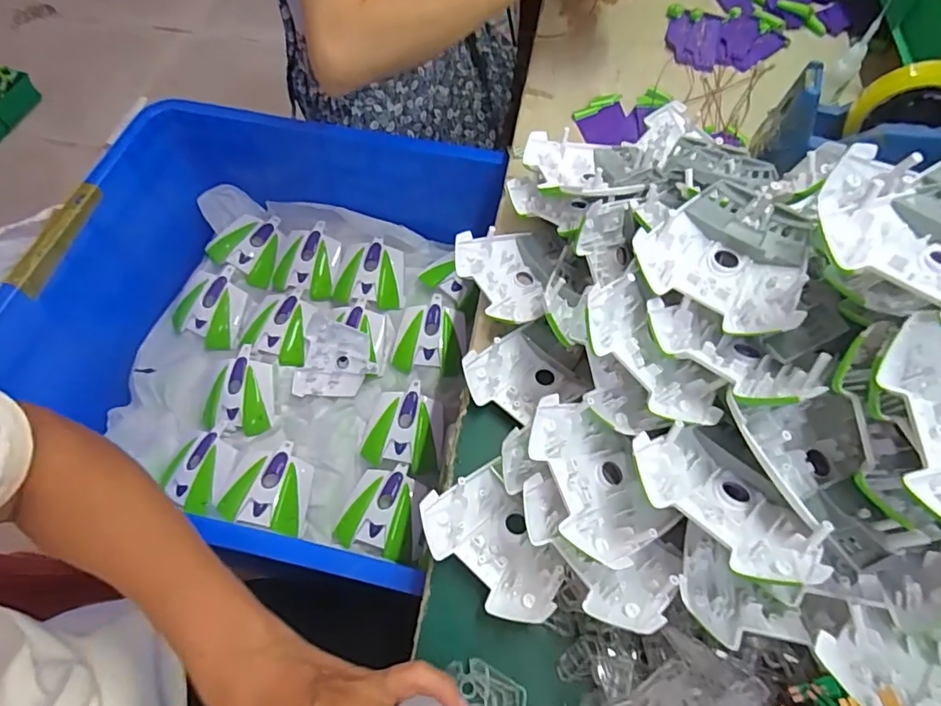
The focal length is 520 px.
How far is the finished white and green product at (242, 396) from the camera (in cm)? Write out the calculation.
Edges: (247, 345), (247, 436)
True size ≈ 11.1 cm
Size in pixels = 436 − 345 = 91 px
Depth = focal length × true size ÷ size in pixels = 520 × 11.1 ÷ 91 = 63.4 cm
